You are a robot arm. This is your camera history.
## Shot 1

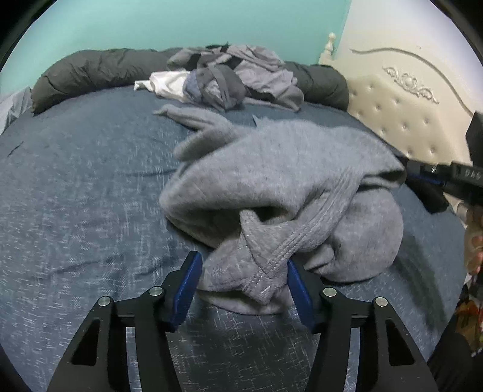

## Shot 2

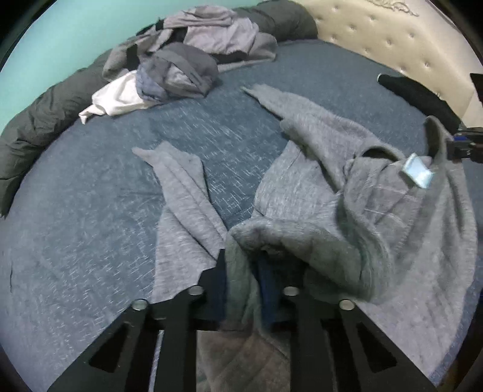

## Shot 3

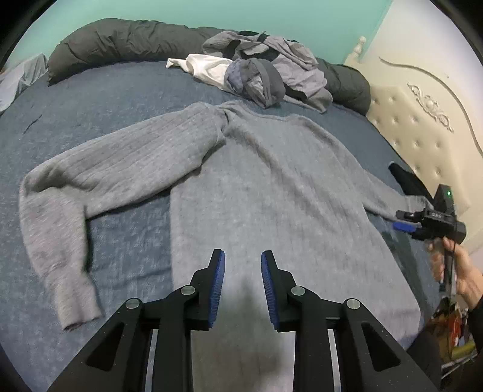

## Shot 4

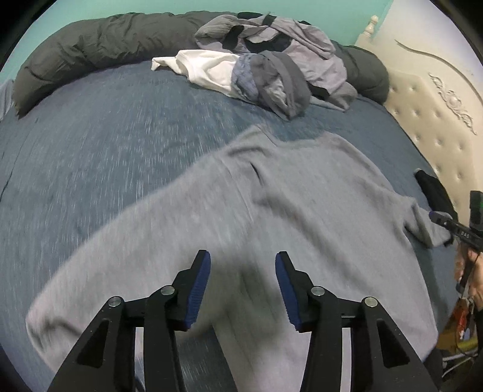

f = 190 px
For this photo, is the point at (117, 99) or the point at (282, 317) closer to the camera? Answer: point at (282, 317)
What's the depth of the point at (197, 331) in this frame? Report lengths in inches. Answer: 6.4
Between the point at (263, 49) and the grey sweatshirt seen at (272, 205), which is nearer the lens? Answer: grey sweatshirt seen at (272, 205)
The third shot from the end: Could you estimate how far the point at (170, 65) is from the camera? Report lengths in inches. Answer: 11.6
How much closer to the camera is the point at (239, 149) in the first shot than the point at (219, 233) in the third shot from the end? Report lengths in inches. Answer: 1.2
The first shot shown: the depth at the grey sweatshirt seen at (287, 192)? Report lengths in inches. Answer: 4.7
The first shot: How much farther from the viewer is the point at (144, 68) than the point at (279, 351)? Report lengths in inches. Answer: 16.4
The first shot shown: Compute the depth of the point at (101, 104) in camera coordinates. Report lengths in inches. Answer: 16.2
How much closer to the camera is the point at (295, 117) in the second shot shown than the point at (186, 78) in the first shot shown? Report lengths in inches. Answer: 10.0
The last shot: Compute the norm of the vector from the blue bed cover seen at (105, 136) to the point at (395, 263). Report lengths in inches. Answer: 24.4
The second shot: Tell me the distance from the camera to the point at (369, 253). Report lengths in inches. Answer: 3.8
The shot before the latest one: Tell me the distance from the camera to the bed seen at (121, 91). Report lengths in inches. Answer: 14.2
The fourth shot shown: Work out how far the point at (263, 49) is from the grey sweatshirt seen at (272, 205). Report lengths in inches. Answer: 21.9
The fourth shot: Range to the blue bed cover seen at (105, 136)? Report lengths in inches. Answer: 10.0
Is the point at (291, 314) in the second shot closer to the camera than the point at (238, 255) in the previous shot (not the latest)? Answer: yes
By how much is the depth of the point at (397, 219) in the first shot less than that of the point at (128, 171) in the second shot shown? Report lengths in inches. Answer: 3.3
